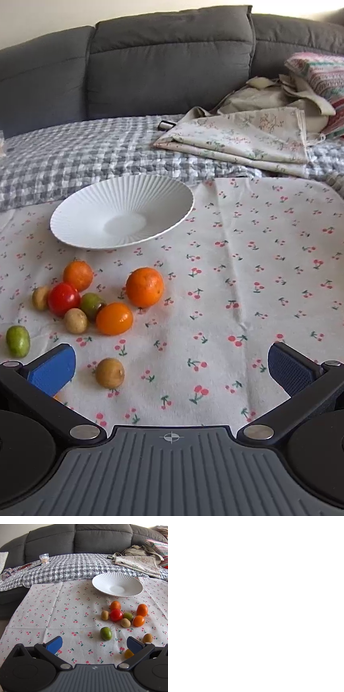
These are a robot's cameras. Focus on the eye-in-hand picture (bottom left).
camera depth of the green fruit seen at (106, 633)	237 millimetres
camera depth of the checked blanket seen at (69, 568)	489 millimetres
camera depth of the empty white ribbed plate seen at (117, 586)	439 millimetres
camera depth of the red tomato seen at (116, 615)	281 millimetres
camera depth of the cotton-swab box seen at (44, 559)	563 millimetres
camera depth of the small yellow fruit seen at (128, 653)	202 millimetres
